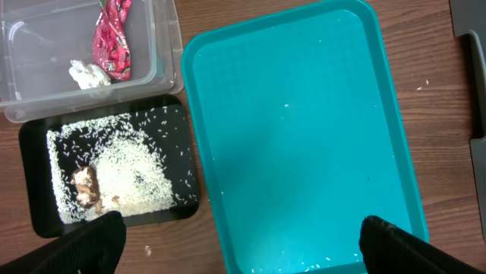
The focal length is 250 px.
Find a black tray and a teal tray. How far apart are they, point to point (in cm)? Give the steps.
Black tray: at (35, 205), depth ≈ 39.1 cm
Teal tray: at (304, 153), depth ≈ 38.4 cm
Difference across the image ≈ 43.6 cm
Depth difference = 39.1 - 38.4 = 0.7 cm
Straight-line distance = √(difference across the image² + depth difference²) = √(43.6² + 0.7²) = 43.6 cm
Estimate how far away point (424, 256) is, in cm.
6.4
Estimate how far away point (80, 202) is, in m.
0.41
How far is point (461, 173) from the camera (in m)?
0.36
